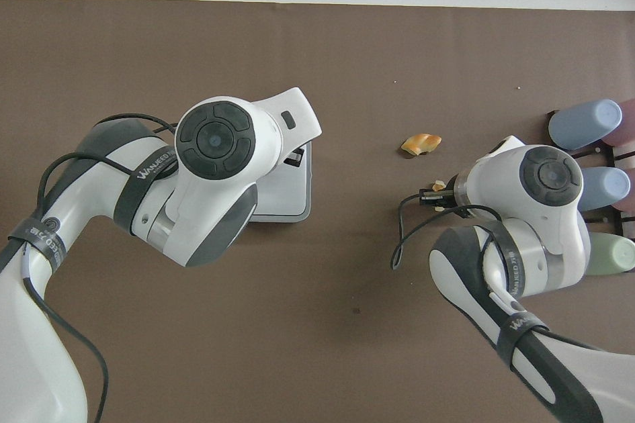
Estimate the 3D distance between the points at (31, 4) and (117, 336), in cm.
67.7
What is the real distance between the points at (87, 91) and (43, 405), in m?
0.684
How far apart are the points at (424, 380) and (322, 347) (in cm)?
19.2
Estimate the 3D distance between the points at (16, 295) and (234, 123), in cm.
22.8
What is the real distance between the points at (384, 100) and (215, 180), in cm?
58.0
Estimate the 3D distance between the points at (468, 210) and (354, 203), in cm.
25.6
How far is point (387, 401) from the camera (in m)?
0.825
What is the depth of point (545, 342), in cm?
44.2
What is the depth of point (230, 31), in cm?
92.6
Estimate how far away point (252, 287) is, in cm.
85.4
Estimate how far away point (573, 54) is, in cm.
92.5
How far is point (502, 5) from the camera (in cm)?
93.5
